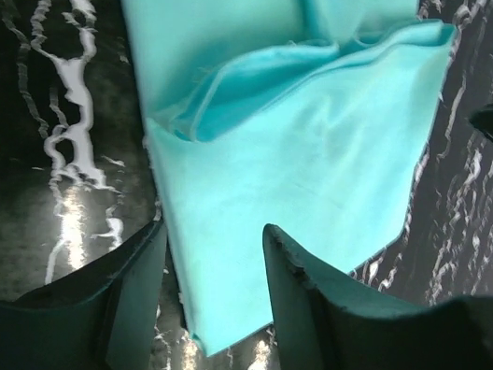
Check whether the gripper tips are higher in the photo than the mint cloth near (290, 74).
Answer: No.
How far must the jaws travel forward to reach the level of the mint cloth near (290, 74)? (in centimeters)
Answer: The mint cloth near (290, 74) is 8.7 cm ahead.
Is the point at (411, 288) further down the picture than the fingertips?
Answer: Yes.
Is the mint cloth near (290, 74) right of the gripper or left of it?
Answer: Pretty sure it's right.
